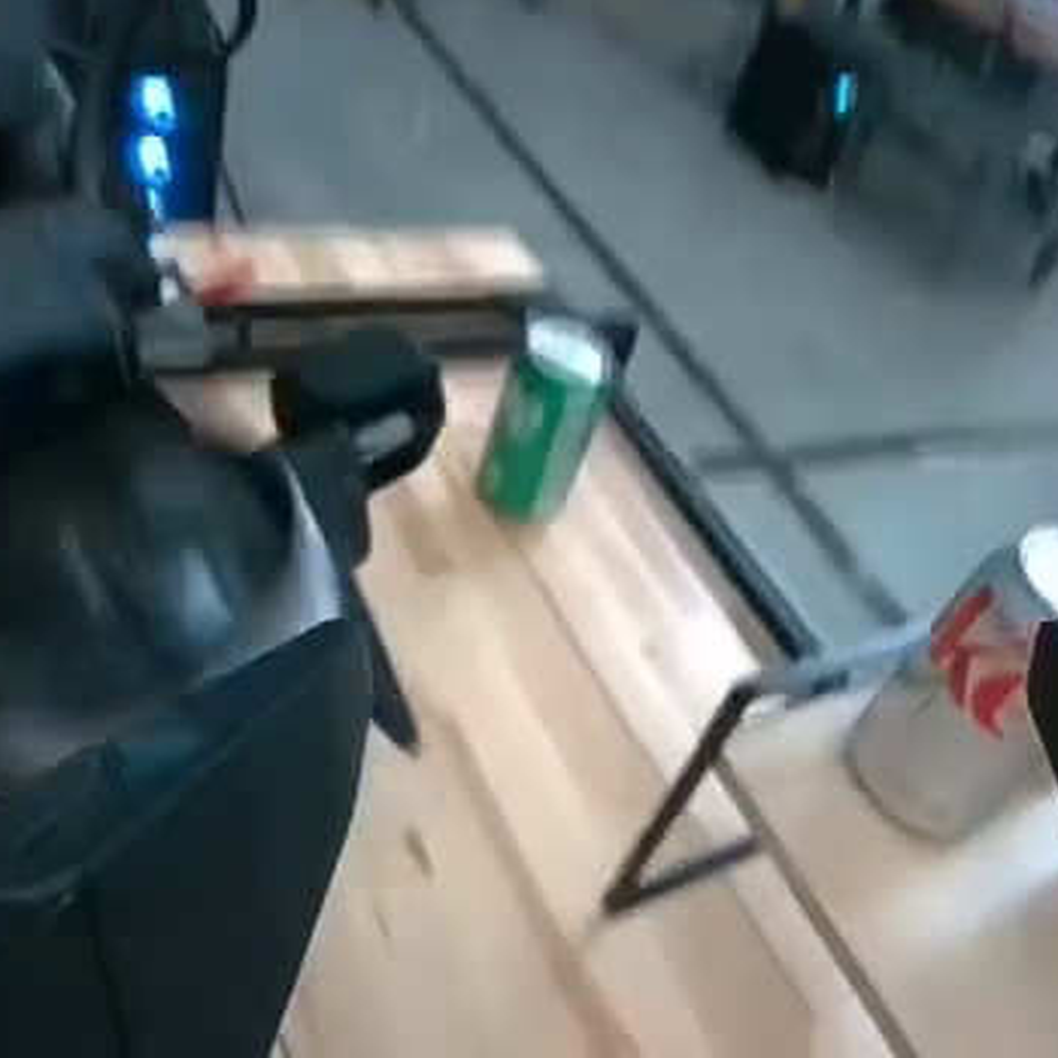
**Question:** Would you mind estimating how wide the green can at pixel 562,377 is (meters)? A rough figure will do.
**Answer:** I'd estimate 0.06 meters.

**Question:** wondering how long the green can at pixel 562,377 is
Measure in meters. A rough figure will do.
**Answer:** It comes to about 0.14 meters.

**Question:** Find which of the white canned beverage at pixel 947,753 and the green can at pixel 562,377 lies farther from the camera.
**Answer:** The more distant is the green can.

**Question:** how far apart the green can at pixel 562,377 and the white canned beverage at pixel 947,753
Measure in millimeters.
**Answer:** Around 323 millimeters.

